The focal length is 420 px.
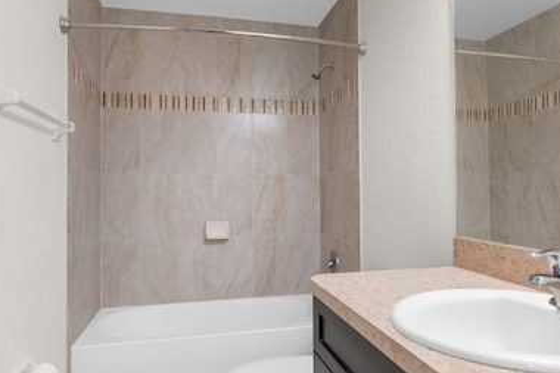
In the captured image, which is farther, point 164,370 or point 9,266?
point 164,370

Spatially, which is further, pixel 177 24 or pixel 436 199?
pixel 177 24

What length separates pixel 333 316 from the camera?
107 centimetres

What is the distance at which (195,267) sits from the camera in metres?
2.84

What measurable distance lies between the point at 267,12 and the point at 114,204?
5.27ft

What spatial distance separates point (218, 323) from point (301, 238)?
0.80 m

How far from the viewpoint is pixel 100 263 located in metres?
2.68

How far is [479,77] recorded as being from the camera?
4.39ft

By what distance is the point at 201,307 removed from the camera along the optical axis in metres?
2.79

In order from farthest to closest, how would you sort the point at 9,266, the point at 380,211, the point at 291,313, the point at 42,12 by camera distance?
the point at 291,313
the point at 380,211
the point at 42,12
the point at 9,266

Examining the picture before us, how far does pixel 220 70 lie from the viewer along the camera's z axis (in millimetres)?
2891

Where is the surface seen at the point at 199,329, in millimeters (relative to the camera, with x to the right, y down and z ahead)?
(-516, 928, 2768)

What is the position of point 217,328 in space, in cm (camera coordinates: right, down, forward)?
(-40, 93, 279)

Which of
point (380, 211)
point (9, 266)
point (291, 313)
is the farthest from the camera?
point (291, 313)

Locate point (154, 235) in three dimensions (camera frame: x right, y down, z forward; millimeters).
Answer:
(-816, 316, 2788)

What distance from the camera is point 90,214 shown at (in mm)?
2422

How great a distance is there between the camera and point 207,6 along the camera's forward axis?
271 centimetres

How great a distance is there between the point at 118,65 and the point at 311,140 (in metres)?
1.38

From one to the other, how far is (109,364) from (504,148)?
1956mm

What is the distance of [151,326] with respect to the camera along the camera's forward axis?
2.66 meters

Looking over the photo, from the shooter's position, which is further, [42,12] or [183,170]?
[183,170]

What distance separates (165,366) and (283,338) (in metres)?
0.60

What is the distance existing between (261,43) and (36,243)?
196 cm
